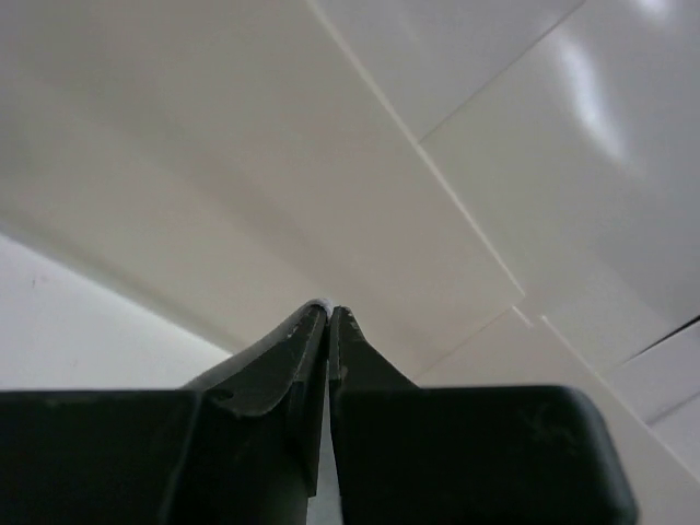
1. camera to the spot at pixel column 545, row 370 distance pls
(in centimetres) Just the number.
97.3
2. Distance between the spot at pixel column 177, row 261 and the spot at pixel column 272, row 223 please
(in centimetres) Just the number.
17.9
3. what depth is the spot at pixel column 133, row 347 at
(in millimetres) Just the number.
647
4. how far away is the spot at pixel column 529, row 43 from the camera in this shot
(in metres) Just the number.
0.681
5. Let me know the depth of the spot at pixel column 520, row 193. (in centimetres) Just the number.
84.9
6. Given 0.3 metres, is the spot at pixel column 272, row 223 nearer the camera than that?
No
